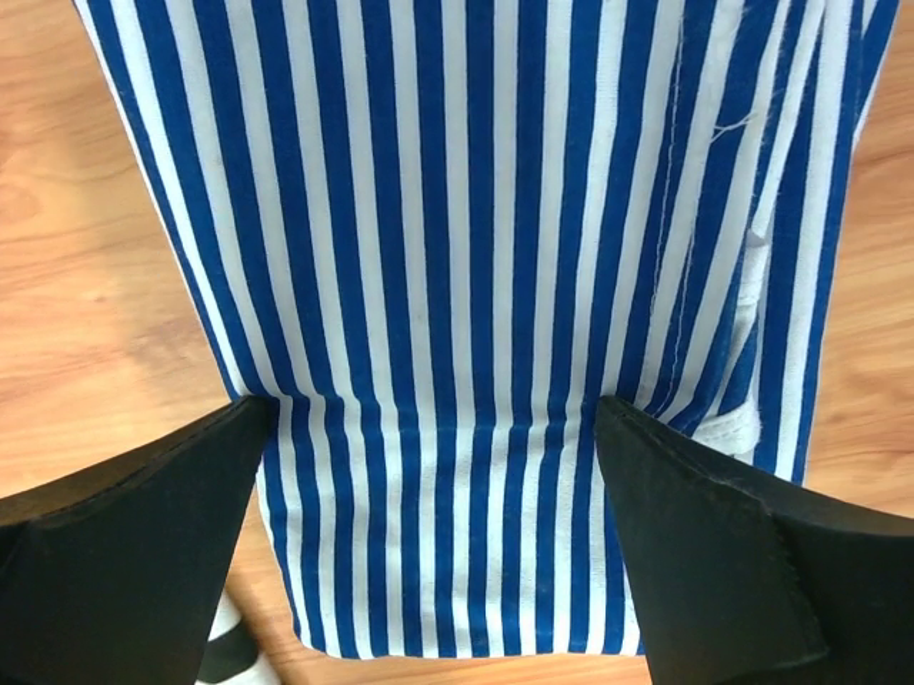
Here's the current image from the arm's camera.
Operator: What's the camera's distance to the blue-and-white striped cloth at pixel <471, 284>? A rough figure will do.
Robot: 0.13 metres.
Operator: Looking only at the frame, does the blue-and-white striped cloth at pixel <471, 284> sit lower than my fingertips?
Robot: No.
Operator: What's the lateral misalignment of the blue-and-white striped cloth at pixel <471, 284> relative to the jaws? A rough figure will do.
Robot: 0.01 metres to the right.
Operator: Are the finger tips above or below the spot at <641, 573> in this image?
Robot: Above.
